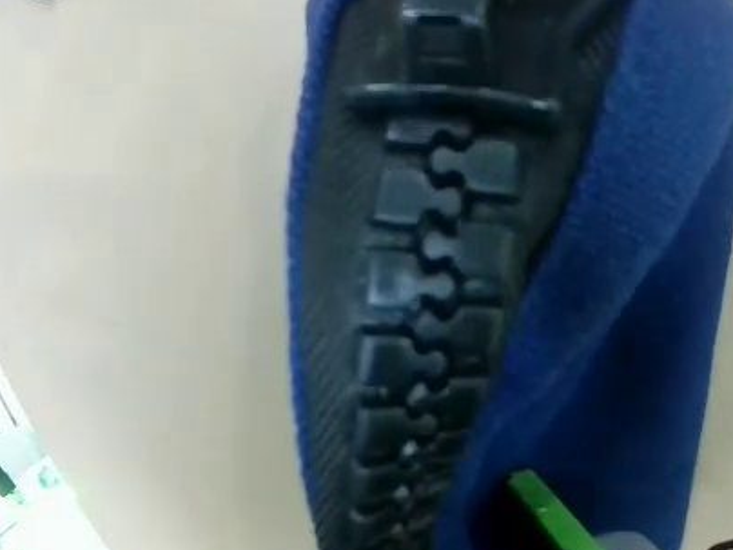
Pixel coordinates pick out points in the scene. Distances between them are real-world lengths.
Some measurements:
Query: Length of the straight line joining the point at x=430, y=180 and the point at x=463, y=311?
Result: Straight line: 0.6 in.
Query: Tell me how far it is between the point at x=539, y=516 and the point at x=704, y=244.
Result: Estimated: 2.6 in.
Query: What's the distance from my viewpoint to the point at x=111, y=62?
Result: Close to 6.6 in.
Query: Tell me how far it is between the point at x=271, y=471 and the point at x=111, y=62.
Result: My estimate is 5.1 in.
Query: Is the point at x=463, y=311 more than 2 in from where the picture was taken? Reply YES or NO.
Result: YES
